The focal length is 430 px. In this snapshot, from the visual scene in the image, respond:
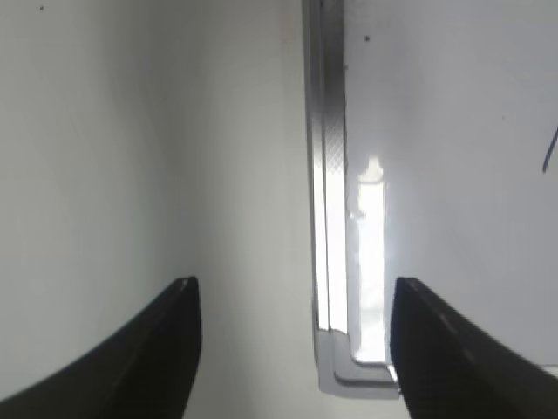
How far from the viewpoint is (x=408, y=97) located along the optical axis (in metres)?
0.209

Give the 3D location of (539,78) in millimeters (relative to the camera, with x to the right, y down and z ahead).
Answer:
(122, -55, 203)

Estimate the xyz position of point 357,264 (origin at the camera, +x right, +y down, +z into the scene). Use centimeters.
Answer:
(4.3, 3.8, 23.7)

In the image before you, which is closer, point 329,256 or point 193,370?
point 193,370

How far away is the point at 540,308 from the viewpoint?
0.238 meters

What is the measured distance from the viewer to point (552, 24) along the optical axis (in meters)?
0.195

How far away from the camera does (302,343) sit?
0.846 ft

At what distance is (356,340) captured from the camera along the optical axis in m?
0.251

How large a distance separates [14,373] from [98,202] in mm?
136

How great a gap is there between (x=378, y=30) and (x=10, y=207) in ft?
0.718

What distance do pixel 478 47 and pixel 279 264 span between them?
148 mm

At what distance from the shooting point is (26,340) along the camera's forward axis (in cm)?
27.0

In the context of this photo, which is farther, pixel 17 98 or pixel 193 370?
pixel 17 98

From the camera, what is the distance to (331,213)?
228mm

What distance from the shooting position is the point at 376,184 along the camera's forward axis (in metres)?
0.223

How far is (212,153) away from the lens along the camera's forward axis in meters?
0.227

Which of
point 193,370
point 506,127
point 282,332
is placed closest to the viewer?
point 193,370

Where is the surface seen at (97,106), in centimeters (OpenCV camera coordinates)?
(-9.4, -4.6, 22.3)

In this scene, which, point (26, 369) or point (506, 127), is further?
point (26, 369)

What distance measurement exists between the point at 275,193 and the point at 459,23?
120 mm

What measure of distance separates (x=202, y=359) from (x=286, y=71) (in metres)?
0.178

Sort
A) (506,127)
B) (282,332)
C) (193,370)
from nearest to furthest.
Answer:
1. (193,370)
2. (506,127)
3. (282,332)

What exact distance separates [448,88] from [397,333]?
138 millimetres
